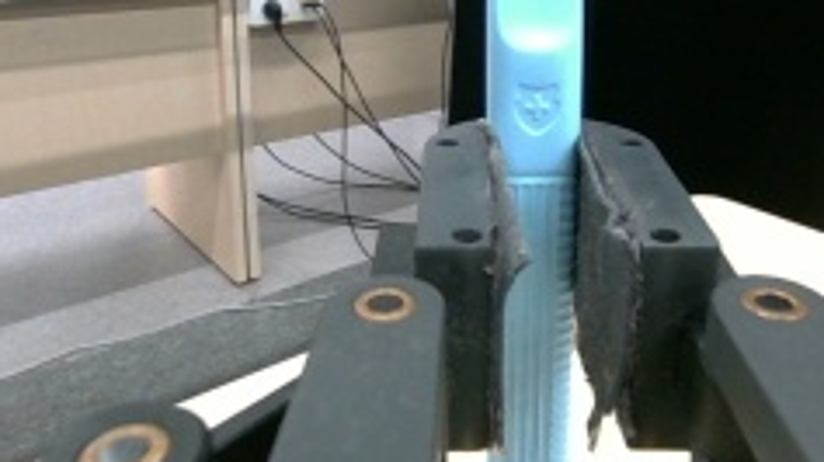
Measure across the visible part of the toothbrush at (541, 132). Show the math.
Physical size ≈ 1.1 cm
Opposite edges: (495, 132), (578, 132)
Size in pixels = 578 - 495 = 83 px
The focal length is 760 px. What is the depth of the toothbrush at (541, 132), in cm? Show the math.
Depth = focal length · physical size / size in pixels = 760 · 1.1 / 83 = 10.1 cm
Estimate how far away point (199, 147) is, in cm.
148.8
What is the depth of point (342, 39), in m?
1.594
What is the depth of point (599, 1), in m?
1.377
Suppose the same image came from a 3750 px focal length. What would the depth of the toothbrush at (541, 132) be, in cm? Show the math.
Depth = focal length · physical size / size in pixels = 3750 · 1.1 / 83 = 49.7 cm
